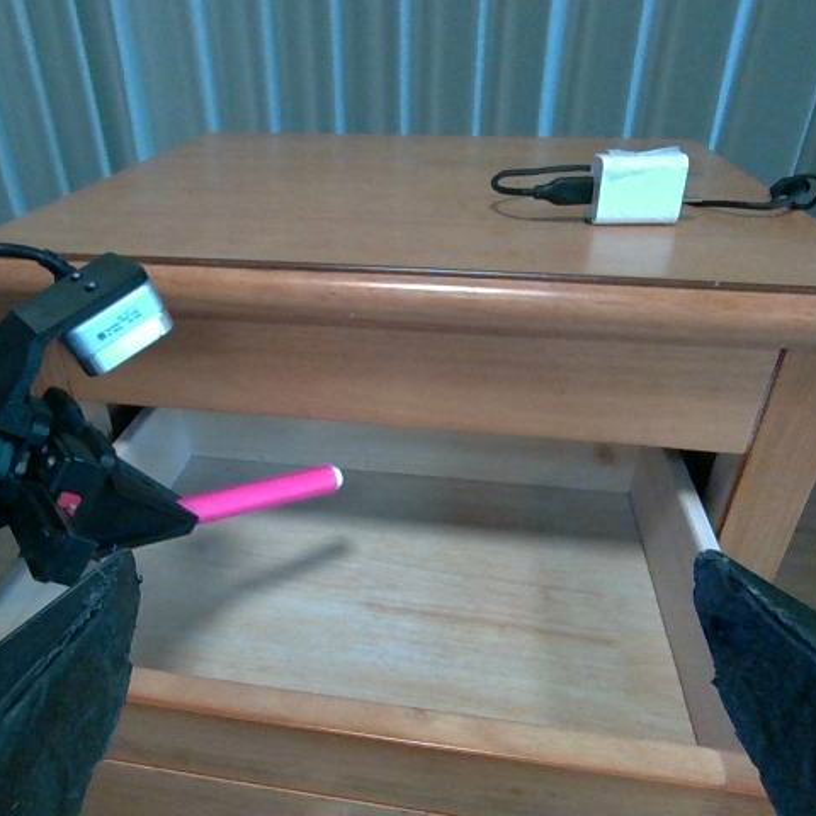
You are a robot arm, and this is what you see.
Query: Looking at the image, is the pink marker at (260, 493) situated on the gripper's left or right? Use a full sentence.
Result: To line up with the pink marker at (260, 493), the gripper must shift left.
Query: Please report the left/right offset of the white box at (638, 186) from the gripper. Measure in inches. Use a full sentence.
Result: The lateral offset of the white box at (638, 186) from the gripper fingertips is 5.8 in to the right.
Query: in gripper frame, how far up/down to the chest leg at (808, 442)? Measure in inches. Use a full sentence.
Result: The up/down offset of the chest leg at (808, 442) from the tool axis, in the tool frame, is 4.3 in down.
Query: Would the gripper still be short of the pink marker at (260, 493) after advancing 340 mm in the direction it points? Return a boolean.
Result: False
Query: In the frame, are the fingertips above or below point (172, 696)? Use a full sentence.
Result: The fingertips appear above point (172, 696) in the frame.
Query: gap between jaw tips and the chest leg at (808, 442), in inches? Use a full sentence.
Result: Distance from the claw tips to the chest leg at (808, 442) is estimated at 12.7 in.
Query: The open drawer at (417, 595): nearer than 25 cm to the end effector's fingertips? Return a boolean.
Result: False
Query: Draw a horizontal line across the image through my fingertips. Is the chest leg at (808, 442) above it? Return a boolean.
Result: True.
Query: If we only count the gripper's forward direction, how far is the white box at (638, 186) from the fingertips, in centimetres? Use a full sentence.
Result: The fingertips would draw level with the white box at (638, 186) after a forward move of 30.5 cm.
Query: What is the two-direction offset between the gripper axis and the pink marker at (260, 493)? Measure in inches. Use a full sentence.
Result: The alignment correction needed for the pink marker at (260, 493) in the gripper's frame is 2.1 in to the left and 5.5 in down.
